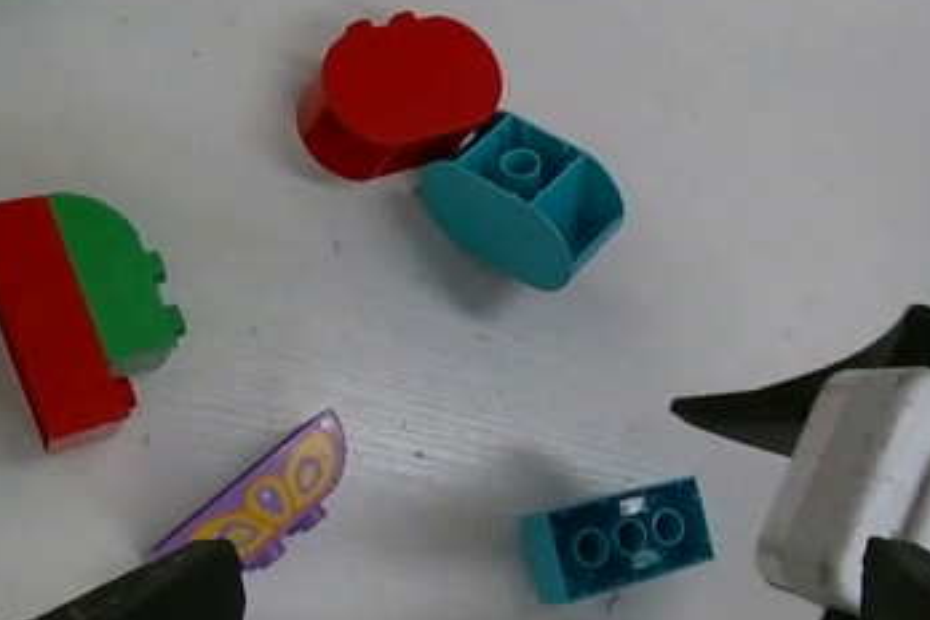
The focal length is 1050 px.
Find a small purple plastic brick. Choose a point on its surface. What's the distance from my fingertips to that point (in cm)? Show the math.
Where the fingertips would meet: pixel (543, 561), depth ≈ 14.9 cm
Small purple plastic brick: pixel (271, 501), depth ≈ 29.1 cm
Forward = object depth - fingertip depth = 29.1 - 14.9 = 14.2 cm
Right of the fingertips ≈ -8.2 cm
Down from the fingertips ≈ -0.1 cm
Distance = √(forward² + right² + down²) = √(14.2² + (-8.2)² + (-0.1)²) = 16.4 cm
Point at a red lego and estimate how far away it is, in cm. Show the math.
Position in the image: (76, 394)
Edges: (7, 201), (95, 436)
Apparent size = √((95 - 7)² + (436 - 201)²) = 251 px
Physical size ≈ 6.5 cm
Distance from the camera = focal length × physical size / apparent size = 1050 × 6.5 / 251 = 27.2 cm
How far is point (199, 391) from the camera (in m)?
0.316
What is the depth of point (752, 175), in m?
0.441
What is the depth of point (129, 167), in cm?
31.5
